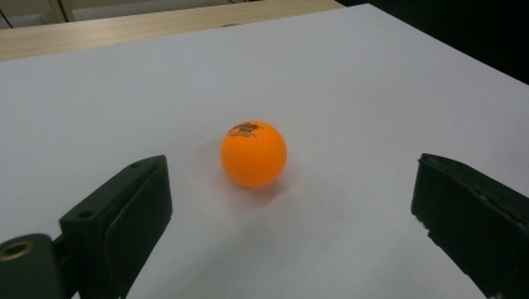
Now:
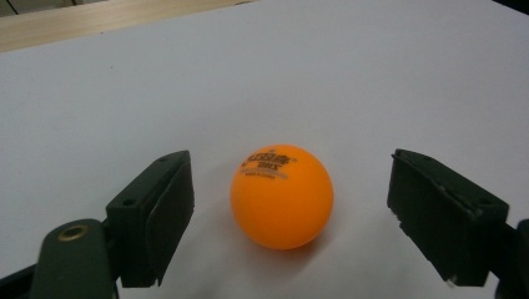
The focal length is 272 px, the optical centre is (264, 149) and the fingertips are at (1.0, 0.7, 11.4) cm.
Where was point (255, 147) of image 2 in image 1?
[238, 122]
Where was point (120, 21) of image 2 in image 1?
[115, 37]
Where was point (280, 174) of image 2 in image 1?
[252, 134]
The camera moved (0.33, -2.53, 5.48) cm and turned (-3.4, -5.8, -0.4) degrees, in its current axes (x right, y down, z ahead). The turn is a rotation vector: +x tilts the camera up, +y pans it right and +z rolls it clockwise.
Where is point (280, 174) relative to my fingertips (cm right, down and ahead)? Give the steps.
Same point in image 1: (252, 134)
Lens distortion: small
Without the rotation = (252, 134) rotated by (3.4, 5.8, 0.4) degrees = (280, 118)
Disparity in y = 118 - 174 = -56 px
Pixels from centre = 118 - 149 = -31 px
Depth = (focal length * move down - pixels from centre * move ahead) / disparity = (272 * (-2.53) - (-31) * 5.48) / (-56) = (-688.16 - (-169.88)) / (-56) = -518.28 / (-56) = 9.3 cm
Right of the camera = (x - centre x) * depth / focal length = (280 - 264) * 9.3 / 272 = 0.5 cm
Down from the camera = (y - centre y) * depth / focal length = (174 - 149) * 9.3 / 272 = 0.9 cm
From the fingertips = (right, down, depth) - fingertips = (0.5, 0.9, 9.3) - (1.0, 0.7, 11.4) = (-0.5, 0.2, -2.1) cm
Would the fingertips close on that exact spot? yes
